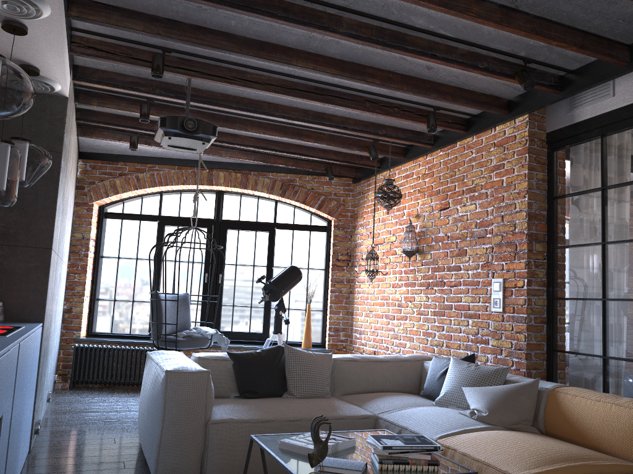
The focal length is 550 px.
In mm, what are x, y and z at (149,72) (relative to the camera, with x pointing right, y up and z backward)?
(-1259, 1267, -4126)

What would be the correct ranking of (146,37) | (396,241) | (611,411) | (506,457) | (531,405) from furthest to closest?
1. (396,241)
2. (146,37)
3. (531,405)
4. (611,411)
5. (506,457)

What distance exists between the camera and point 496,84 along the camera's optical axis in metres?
4.01

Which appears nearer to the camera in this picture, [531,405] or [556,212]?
[531,405]

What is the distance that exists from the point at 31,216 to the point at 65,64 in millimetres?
1053

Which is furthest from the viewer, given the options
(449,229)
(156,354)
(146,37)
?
(449,229)

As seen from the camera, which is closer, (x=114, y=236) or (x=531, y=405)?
(x=531, y=405)

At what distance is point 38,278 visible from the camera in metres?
3.68

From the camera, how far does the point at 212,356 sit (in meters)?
3.96

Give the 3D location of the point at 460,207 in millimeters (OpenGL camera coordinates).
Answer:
(1267, 294, -4811)

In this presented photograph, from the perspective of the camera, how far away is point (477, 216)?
15.0ft

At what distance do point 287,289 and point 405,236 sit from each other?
1379 mm

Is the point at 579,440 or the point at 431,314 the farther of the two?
the point at 431,314

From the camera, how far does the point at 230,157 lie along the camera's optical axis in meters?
6.04

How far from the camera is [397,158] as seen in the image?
5.81 metres

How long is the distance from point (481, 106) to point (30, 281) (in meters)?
3.46

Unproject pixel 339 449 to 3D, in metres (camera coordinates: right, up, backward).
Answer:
(0.10, -0.95, -2.49)

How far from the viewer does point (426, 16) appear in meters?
3.14

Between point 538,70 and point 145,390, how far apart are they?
338 cm

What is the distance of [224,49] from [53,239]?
1.74 m

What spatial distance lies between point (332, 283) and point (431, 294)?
1.82 m

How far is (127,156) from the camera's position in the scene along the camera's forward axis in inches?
260

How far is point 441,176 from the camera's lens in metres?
5.14
